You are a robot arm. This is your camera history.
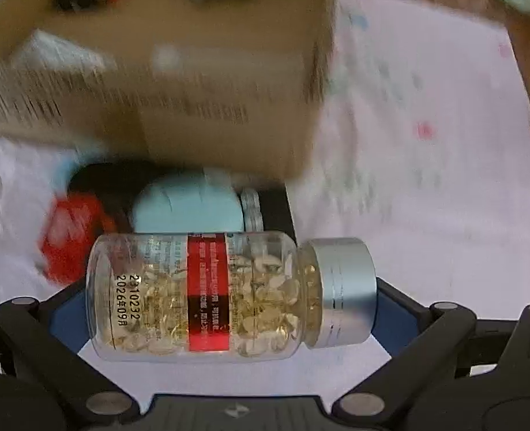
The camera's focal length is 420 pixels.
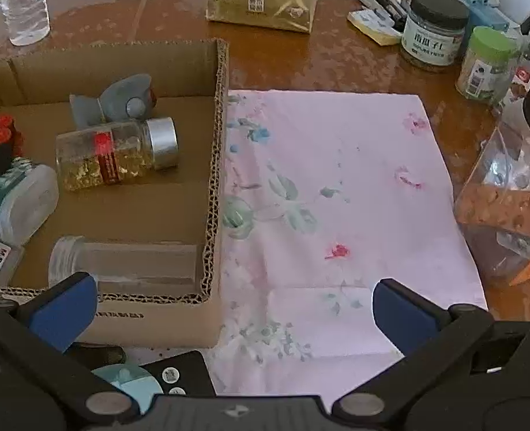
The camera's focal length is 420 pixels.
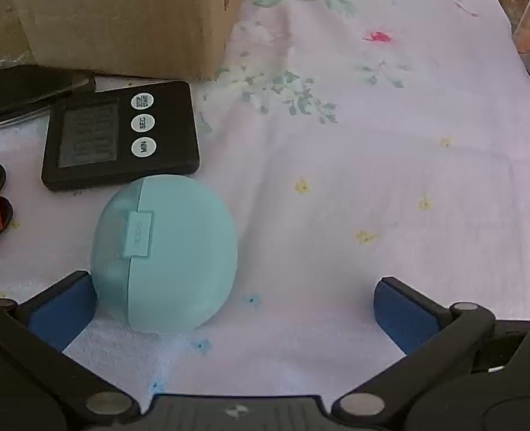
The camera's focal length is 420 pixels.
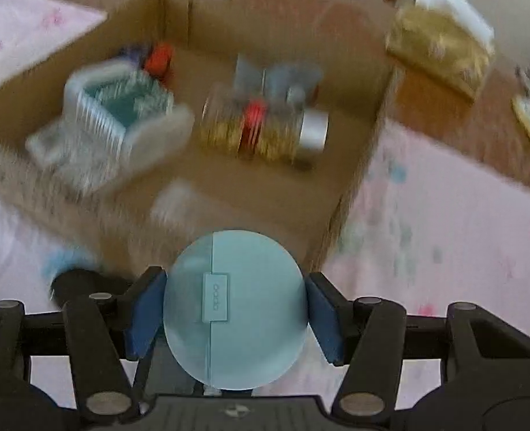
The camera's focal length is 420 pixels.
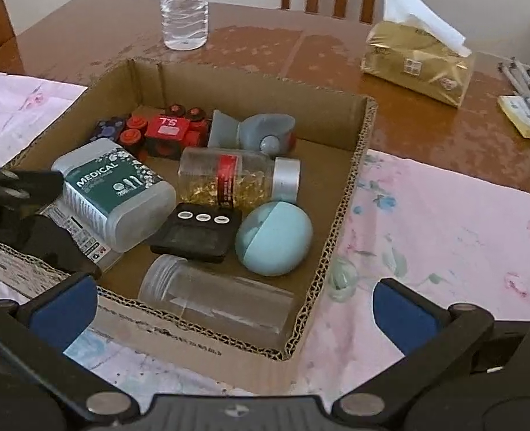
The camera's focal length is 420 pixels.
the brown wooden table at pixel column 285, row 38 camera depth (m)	0.571
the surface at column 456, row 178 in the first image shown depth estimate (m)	0.285
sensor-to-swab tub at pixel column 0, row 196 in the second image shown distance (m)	0.250
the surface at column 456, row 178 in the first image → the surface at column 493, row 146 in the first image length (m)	0.054
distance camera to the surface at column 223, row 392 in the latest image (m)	0.265
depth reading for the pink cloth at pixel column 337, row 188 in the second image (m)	0.351
